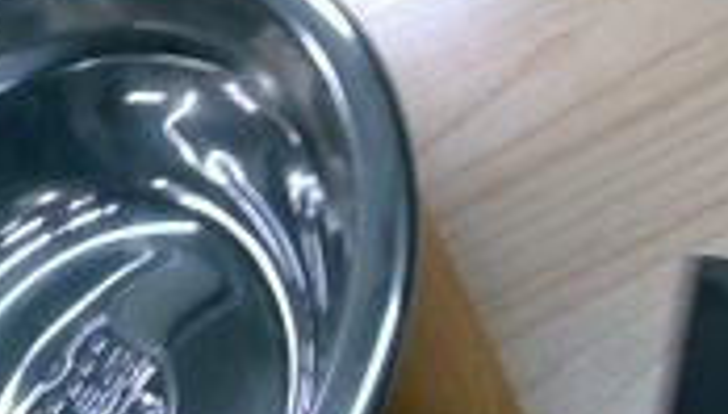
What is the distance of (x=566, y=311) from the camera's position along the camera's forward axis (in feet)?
0.48

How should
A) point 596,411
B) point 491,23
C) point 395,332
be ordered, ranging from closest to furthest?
point 395,332 < point 596,411 < point 491,23

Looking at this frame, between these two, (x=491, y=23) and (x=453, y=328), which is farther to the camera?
(x=491, y=23)

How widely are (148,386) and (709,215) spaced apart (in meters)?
0.09

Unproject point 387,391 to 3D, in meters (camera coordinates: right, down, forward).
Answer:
(0.002, 0.016, 0.080)

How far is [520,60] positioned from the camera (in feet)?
0.58

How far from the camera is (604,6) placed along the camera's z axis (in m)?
0.18

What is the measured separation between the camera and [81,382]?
0.15m

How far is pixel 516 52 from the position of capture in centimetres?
17.7

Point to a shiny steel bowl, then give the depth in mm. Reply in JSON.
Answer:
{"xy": [135, 345], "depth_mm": 152}

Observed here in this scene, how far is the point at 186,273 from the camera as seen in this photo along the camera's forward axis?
0.15 meters

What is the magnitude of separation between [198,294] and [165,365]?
0.044 ft

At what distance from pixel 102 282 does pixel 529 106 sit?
8.2 cm

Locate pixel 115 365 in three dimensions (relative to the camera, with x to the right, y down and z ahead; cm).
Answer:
(-4.3, 2.7, 15.0)

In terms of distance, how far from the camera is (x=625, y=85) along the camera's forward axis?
166mm

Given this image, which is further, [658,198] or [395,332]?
[658,198]

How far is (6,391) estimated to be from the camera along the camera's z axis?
0.15 metres
